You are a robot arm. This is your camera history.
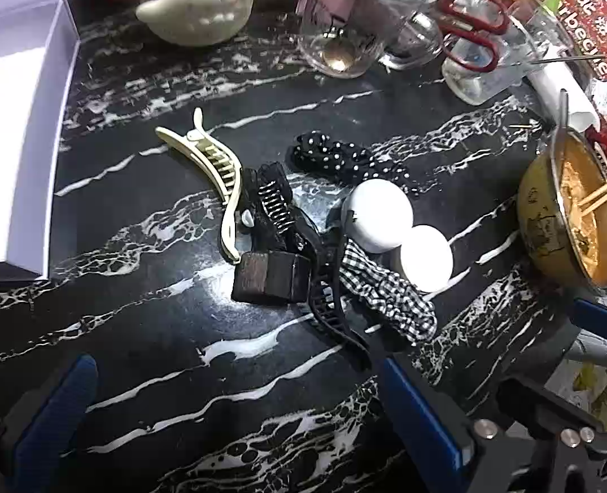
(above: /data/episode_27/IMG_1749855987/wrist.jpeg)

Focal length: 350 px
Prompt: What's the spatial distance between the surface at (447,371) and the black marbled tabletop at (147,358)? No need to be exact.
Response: Close to 24 cm.

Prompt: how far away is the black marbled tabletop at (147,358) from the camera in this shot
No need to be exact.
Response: About 20 cm from the camera.

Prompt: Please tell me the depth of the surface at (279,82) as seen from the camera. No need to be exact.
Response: Maybe 28 cm.

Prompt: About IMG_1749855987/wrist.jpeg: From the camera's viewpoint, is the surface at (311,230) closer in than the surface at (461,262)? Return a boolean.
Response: true

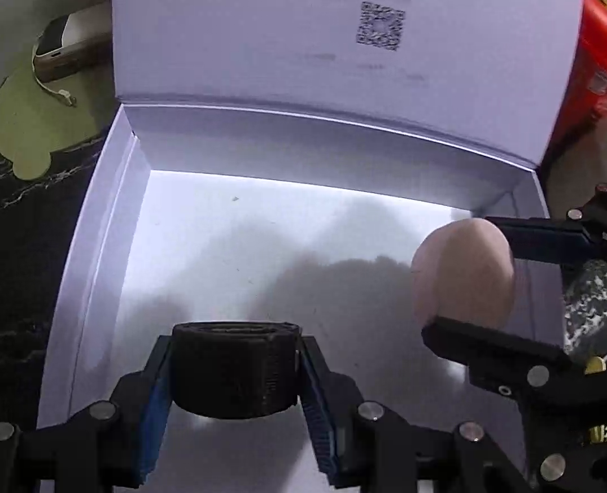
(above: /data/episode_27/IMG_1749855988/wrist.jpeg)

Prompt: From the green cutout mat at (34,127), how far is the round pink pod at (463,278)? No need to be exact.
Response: approx 27 cm

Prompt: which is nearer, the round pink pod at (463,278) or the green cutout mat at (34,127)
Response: The nearer one is the round pink pod.

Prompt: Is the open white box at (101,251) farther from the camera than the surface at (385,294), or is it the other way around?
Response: That's the surface at (385,294).

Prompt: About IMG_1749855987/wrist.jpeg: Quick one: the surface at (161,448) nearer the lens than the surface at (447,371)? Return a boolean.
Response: true

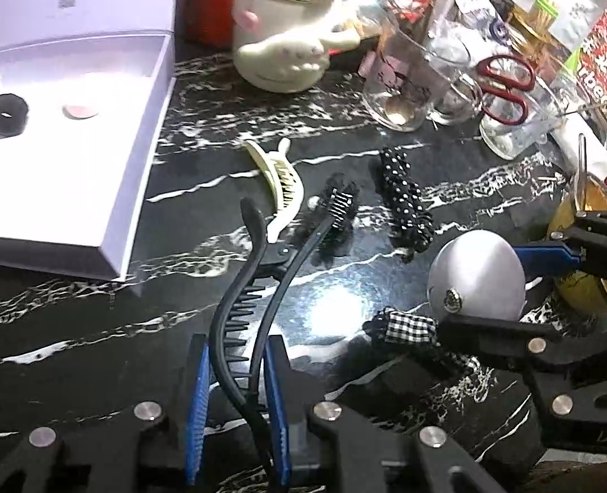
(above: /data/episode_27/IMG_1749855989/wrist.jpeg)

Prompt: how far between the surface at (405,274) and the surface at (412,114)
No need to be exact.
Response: It's about 17 cm.

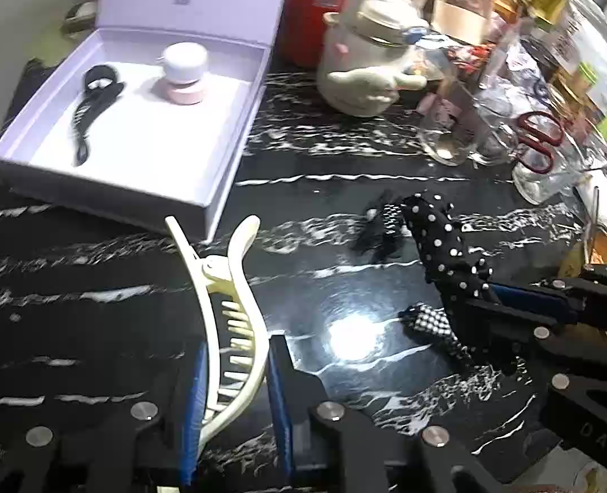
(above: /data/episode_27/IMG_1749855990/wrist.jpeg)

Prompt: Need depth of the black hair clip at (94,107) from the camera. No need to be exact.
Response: Maybe 30 cm.

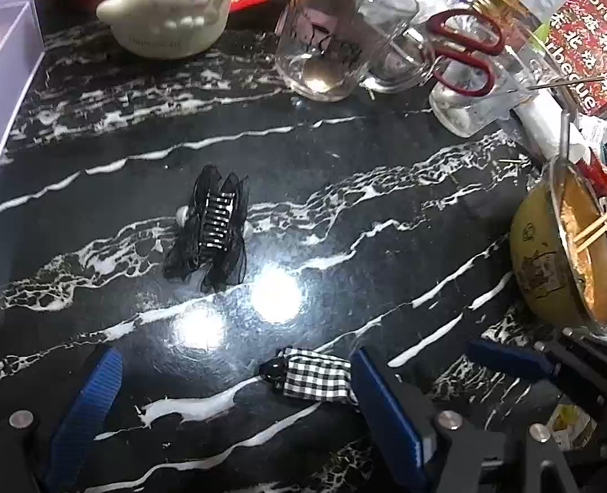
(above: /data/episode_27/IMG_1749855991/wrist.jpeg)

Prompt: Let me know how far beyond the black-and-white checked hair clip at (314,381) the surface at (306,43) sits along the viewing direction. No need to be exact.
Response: That's about 4 cm.

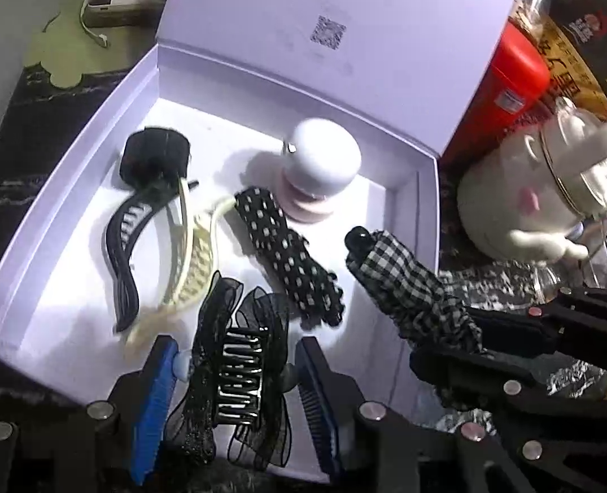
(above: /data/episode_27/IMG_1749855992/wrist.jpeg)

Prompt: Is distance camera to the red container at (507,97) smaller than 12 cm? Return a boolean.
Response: false

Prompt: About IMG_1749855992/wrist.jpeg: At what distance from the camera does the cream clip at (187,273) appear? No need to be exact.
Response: 19 cm or so.

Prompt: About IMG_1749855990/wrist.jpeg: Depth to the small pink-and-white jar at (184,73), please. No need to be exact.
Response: It's roughly 31 cm from the lens.

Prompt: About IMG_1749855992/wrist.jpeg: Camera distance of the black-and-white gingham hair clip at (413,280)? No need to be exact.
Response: Roughly 14 cm.

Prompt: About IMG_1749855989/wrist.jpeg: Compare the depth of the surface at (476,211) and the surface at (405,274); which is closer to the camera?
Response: Closer: the surface at (405,274)

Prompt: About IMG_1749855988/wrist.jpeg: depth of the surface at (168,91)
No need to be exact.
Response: The camera is 13 cm from the surface at (168,91).

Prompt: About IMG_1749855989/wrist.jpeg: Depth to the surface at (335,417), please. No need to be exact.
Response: Roughly 8 cm.

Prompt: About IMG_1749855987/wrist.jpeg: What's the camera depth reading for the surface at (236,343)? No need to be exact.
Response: Somewhere near 22 cm.

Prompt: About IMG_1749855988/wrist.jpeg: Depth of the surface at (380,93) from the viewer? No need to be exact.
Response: The surface at (380,93) sits about 13 cm away.

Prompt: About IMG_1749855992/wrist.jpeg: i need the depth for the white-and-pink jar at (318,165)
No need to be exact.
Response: Around 20 cm.

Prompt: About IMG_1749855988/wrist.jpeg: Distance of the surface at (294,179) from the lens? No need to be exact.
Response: Roughly 18 cm from the viewpoint.

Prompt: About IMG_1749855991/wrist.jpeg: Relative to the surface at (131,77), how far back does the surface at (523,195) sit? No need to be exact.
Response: by 13 cm

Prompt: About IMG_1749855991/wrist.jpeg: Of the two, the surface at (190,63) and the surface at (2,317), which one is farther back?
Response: It's the surface at (190,63).

